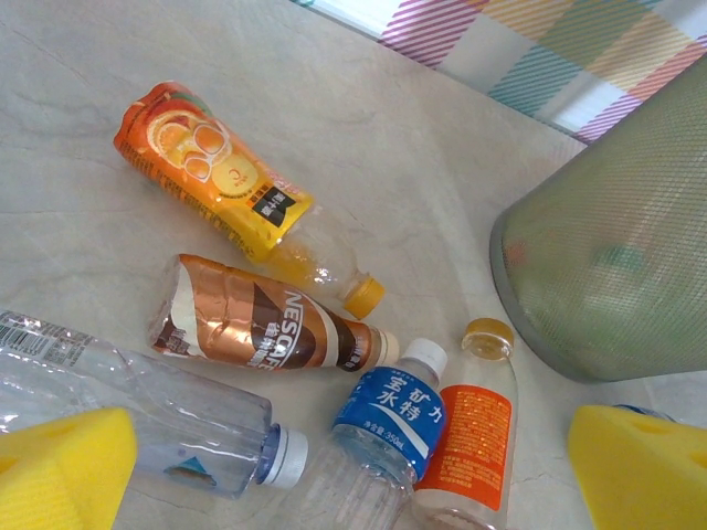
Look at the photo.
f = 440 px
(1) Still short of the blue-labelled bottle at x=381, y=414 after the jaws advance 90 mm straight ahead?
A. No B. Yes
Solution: B
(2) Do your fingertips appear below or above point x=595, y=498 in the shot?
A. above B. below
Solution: A
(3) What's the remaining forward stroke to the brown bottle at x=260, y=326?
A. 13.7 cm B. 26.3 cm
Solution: A
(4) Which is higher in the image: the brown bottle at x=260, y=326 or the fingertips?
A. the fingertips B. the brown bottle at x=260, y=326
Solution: B
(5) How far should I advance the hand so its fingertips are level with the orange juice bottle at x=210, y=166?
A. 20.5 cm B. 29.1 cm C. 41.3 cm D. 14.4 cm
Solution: A
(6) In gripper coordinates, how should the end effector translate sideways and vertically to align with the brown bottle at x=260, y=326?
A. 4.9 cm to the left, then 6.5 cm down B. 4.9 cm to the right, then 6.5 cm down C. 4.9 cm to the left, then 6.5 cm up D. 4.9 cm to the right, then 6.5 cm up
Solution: A
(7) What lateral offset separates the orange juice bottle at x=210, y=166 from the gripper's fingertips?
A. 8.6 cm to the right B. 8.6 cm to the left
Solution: B
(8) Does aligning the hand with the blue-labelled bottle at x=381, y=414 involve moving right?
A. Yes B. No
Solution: A
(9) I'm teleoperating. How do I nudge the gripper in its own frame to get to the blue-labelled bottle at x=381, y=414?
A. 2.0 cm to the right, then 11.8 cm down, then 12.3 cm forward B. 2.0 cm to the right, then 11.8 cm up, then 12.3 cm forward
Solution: A
